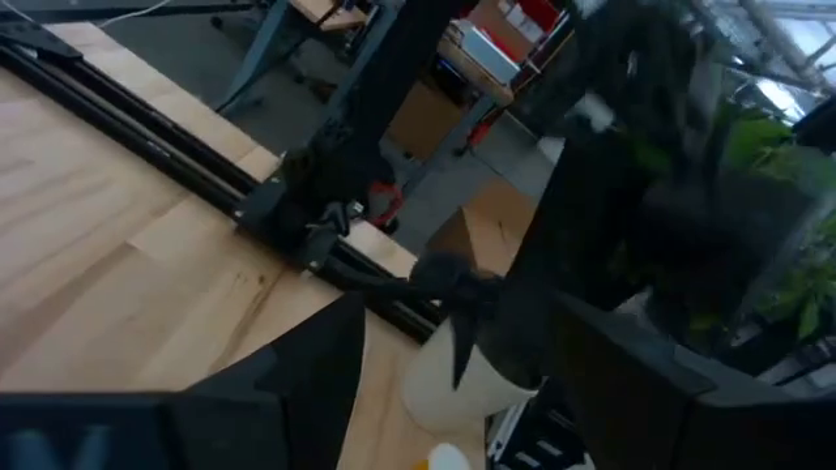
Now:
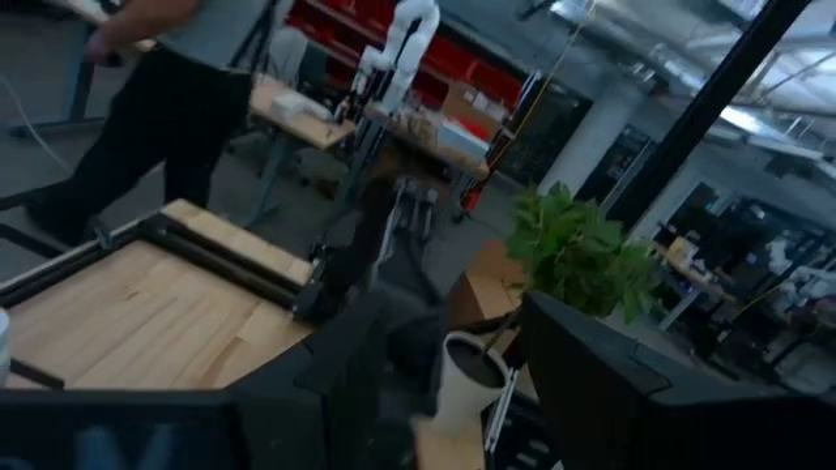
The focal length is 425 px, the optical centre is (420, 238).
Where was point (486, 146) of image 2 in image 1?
[516, 68]
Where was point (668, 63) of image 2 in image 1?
[726, 16]
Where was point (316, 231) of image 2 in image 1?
[303, 136]
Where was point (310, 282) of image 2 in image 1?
[271, 180]
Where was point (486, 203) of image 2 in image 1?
[491, 141]
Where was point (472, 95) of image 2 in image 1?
[508, 6]
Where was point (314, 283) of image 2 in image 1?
[277, 183]
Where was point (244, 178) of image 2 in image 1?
[229, 59]
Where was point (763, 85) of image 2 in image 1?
[820, 62]
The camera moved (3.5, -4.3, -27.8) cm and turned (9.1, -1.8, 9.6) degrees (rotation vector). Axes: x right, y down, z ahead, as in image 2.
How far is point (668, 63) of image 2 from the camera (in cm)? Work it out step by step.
Same point in image 1: (726, 16)
Lens distortion: small
Without the rotation = (726, 16) rotated by (-9.1, 1.8, -9.6) degrees = (689, 47)
Disparity in x = 689 − 668 = 21 px
Pixels from centre = 689 − 420 = 269 px
Depth = (focal length × move right − pixels from centre × move ahead) ÷ disparity = (425 × 3.5 − 269 × (-27.8)) ÷ 21 = (1487.5 − (-7478.2)) ÷ 21 = 8965.7 ÷ 21 = 426.9 cm
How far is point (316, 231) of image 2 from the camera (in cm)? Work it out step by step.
Same point in image 1: (303, 136)
Lens distortion: small
Without the rotation = (303, 136) rotated by (-9.1, 1.8, -9.6) degrees = (310, 225)
Disparity in x = 310 − 316 = -6 px, too small to triangulate
Depth by eye ≈ 290.6 cm
